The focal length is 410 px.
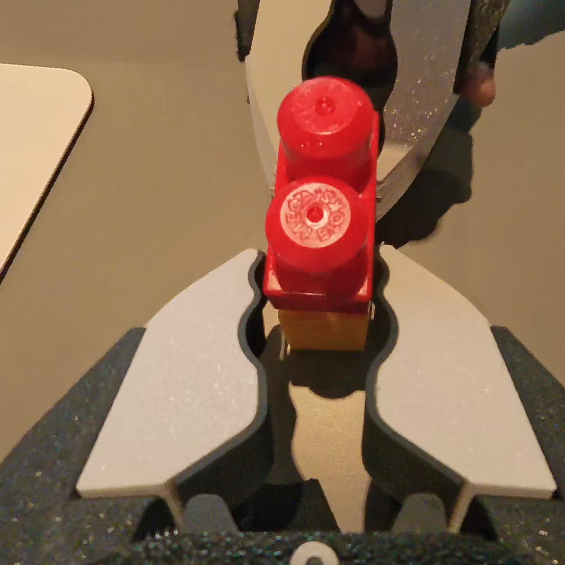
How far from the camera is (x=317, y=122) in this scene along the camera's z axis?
4.26 inches

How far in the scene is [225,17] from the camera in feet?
0.903

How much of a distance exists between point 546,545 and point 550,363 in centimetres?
12.8

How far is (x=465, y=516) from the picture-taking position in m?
0.060

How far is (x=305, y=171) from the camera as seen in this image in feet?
0.380

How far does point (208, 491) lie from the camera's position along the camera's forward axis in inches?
2.67

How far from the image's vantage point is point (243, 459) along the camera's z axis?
7.0 cm

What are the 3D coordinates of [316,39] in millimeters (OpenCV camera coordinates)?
(14, -89, 153)

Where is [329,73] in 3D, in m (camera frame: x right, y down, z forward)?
(0.028, -0.114, 0.227)

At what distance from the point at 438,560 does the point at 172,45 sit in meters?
0.298

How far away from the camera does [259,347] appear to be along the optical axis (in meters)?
0.110

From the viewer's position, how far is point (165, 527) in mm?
66

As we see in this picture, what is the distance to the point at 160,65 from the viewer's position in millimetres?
262

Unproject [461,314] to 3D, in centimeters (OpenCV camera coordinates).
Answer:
(4.2, 0.8, 9.3)
